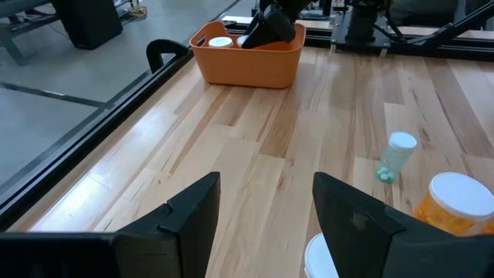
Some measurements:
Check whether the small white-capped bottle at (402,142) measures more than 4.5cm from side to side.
no

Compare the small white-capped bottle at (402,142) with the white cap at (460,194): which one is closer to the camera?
the white cap

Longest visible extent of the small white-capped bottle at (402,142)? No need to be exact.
7cm

